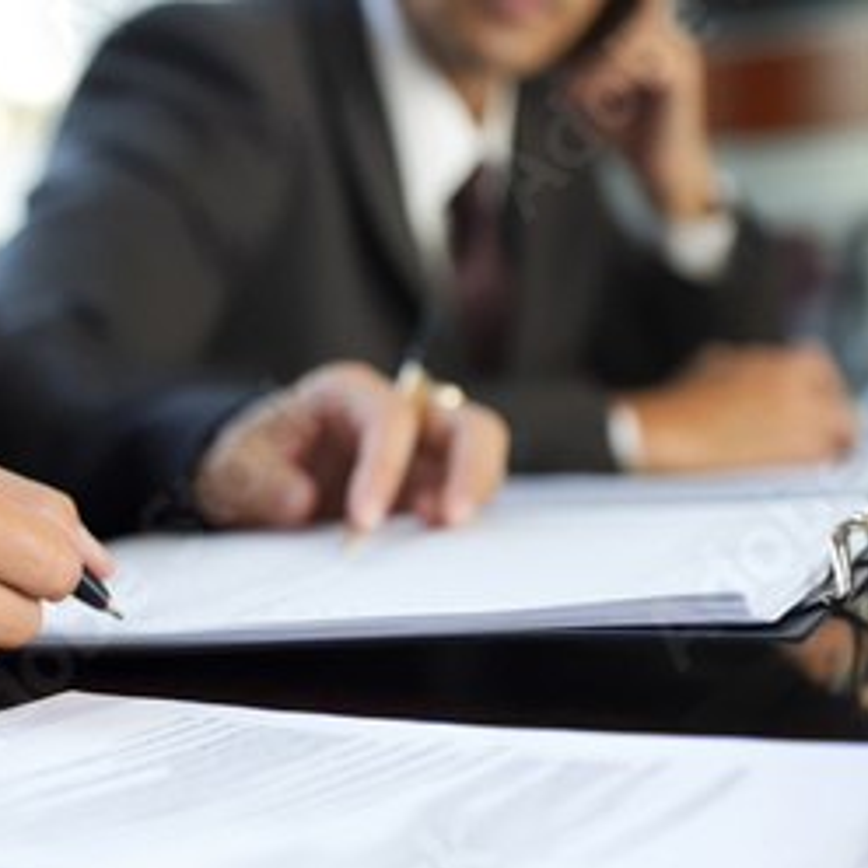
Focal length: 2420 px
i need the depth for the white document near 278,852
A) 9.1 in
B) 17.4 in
B)
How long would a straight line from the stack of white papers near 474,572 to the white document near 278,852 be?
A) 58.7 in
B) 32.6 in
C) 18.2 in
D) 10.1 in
D)
